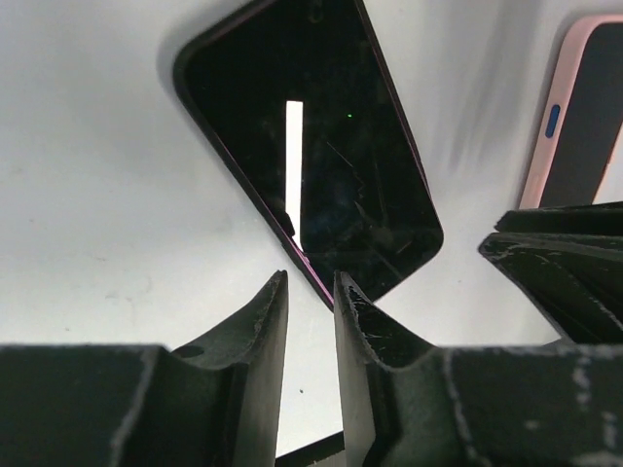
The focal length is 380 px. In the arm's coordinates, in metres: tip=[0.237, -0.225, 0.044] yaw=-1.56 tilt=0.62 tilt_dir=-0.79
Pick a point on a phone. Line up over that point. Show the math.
Phone: pixel (286, 87)
Spot straight below the gripper: (273, 241)
Gap right in the image ≈ 0.006 m
Gap up in the image ≈ 0.069 m
Image right, in the arm's axes = (cos(yaw), sin(yaw)) = (cos(-1.56), sin(-1.56)) = (0.011, -1.000)
Image up, in the arm's axes = (-sin(yaw), cos(yaw)) = (1.000, 0.011)
Move = gap right * image right + gap up * image up = 0.006 * (0.011, -1.000) + 0.069 * (1.000, 0.011) = (0.069, -0.005) m
Goal = tip + move = (0.237, -0.225) + (0.069, -0.005) = (0.306, -0.230) m
Distance to move = sqrt(0.069^2 + (-0.005)^2) = 0.069 m
Lined up to begin with (within 0.02 m)? 0.069 >= 0.02, so no
